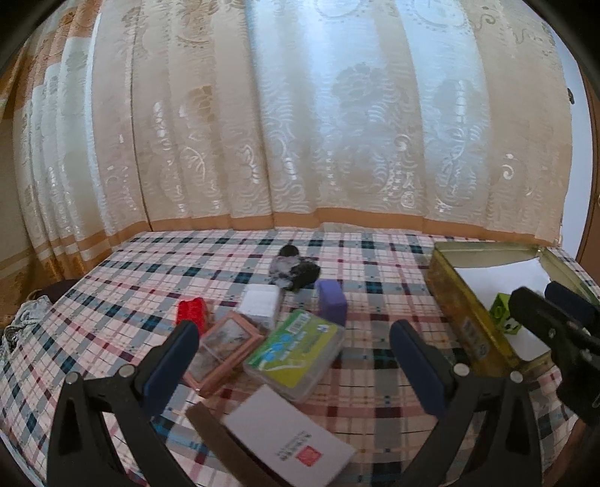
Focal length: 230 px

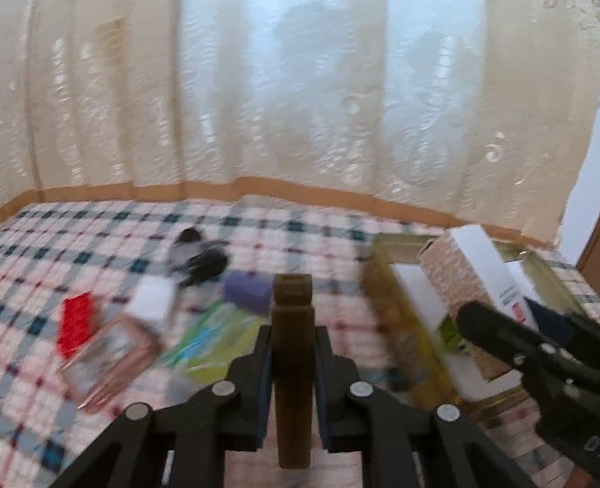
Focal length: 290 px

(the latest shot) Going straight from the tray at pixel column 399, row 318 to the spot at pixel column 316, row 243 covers 162 millimeters.
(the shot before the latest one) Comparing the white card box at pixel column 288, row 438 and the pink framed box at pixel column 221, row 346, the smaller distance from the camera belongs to the white card box.
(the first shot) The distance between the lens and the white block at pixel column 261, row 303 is 220 millimeters.
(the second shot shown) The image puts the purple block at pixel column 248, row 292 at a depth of 212 millimeters.
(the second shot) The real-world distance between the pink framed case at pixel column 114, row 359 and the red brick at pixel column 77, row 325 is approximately 59 millimeters.
